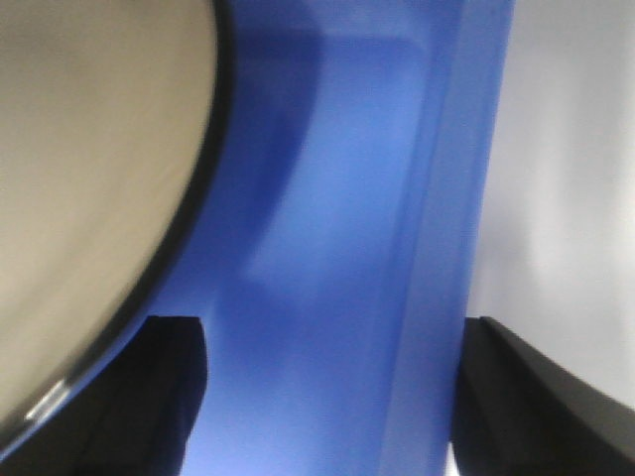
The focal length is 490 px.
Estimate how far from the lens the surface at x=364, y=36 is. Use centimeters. About 18.5 centimeters
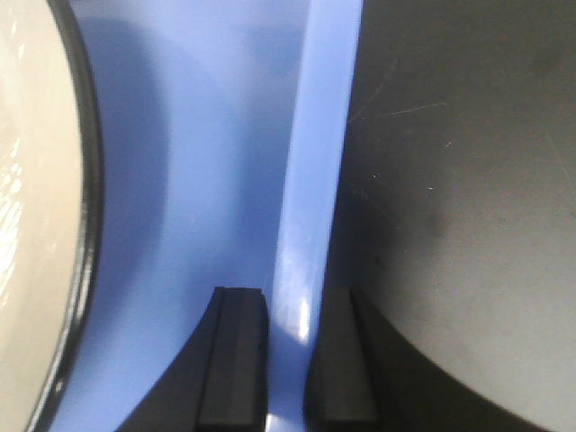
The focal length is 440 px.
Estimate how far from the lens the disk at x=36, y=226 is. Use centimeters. About 13.8 centimeters
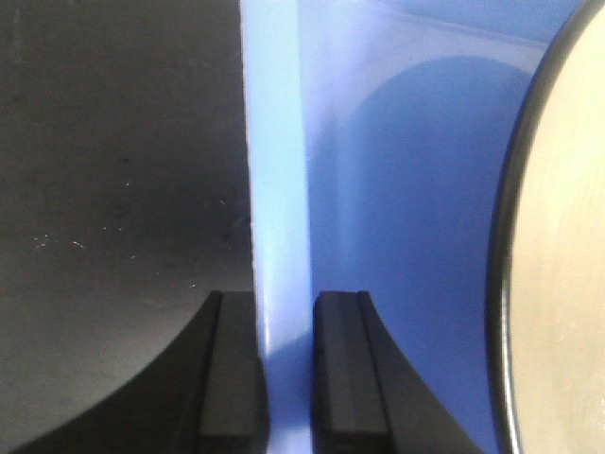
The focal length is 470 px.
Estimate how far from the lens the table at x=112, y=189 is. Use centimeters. About 31.6 centimeters
